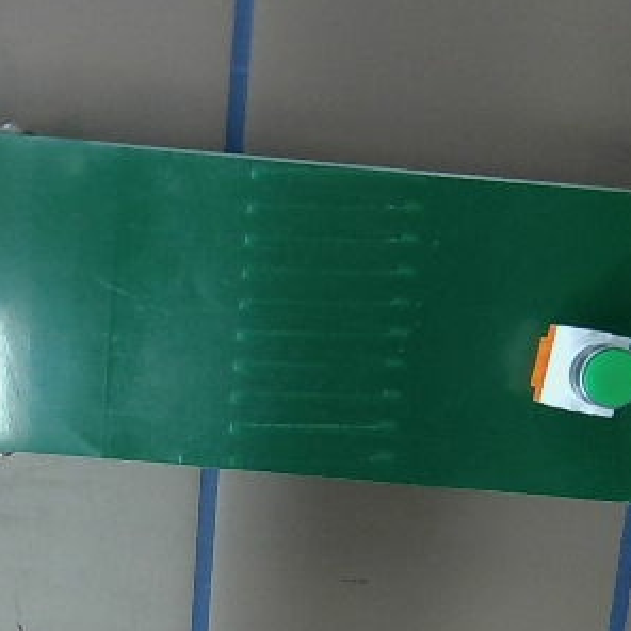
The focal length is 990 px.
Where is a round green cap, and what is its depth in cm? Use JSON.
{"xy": [610, 380], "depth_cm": 42.6}
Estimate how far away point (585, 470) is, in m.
0.485
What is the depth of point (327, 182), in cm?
46.2
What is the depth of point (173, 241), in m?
0.467
